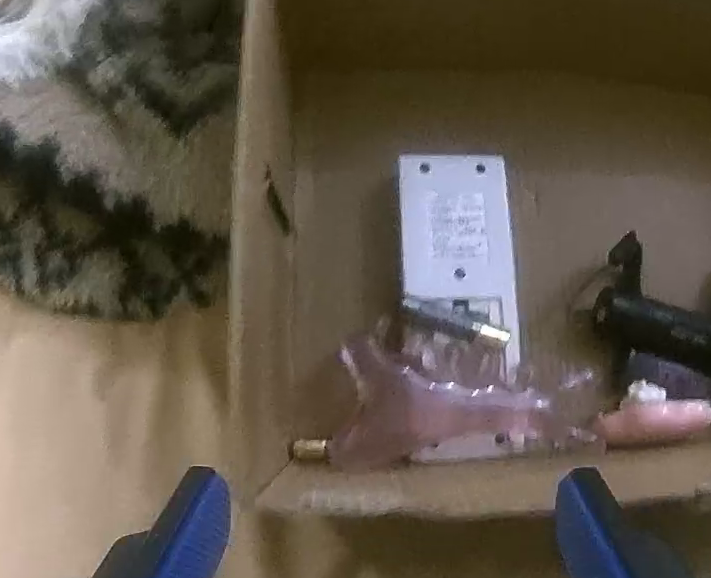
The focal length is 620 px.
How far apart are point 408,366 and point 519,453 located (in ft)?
0.18

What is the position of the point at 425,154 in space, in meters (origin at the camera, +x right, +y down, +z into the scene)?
(0.030, -0.059, 0.263)

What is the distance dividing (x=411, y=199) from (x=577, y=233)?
0.252 ft

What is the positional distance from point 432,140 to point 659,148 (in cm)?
11.2

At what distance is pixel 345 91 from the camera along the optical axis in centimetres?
27.0

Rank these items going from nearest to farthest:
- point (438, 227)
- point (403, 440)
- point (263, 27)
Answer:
point (263, 27)
point (403, 440)
point (438, 227)

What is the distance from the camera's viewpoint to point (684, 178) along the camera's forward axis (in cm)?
26.3

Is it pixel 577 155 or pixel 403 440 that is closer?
pixel 403 440

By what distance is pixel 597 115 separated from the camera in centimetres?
26.8

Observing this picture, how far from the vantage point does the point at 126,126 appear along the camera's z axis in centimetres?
23.1

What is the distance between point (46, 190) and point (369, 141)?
0.462ft

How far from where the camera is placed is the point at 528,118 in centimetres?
26.7

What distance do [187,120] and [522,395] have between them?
0.17m

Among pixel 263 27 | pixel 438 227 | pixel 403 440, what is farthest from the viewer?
pixel 438 227

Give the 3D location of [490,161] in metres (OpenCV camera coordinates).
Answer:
(0.055, -0.052, 0.245)

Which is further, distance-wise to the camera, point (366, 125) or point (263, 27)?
point (366, 125)

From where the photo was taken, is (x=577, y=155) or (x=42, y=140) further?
(x=577, y=155)

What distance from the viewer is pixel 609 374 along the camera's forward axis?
240 millimetres

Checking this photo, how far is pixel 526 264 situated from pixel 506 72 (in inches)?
3.69

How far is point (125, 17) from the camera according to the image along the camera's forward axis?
225 millimetres

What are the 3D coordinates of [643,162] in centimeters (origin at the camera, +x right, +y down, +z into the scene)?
(13.5, -6.1, 26.4)

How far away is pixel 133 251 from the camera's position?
26.0 centimetres

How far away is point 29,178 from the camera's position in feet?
0.75
